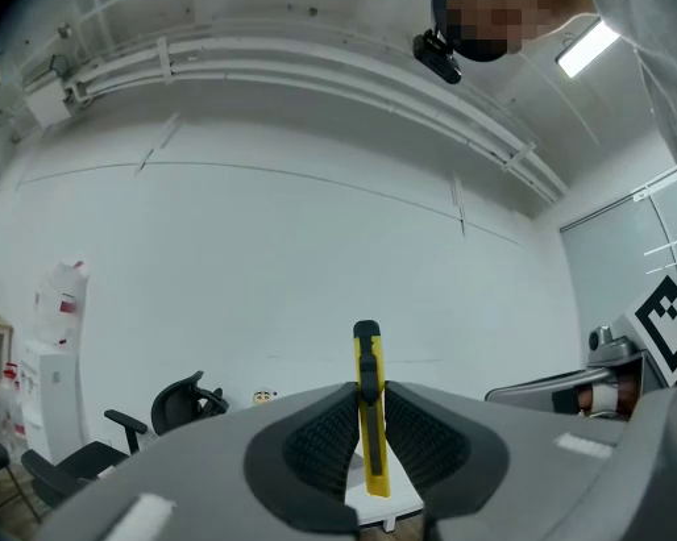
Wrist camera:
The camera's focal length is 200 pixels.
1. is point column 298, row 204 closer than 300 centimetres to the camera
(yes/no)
yes
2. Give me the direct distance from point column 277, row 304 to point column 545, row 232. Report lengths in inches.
113.1 inches
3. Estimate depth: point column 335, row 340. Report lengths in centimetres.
98.5 centimetres
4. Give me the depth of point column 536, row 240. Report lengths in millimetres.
1693 millimetres
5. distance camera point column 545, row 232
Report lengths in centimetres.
158.5 centimetres
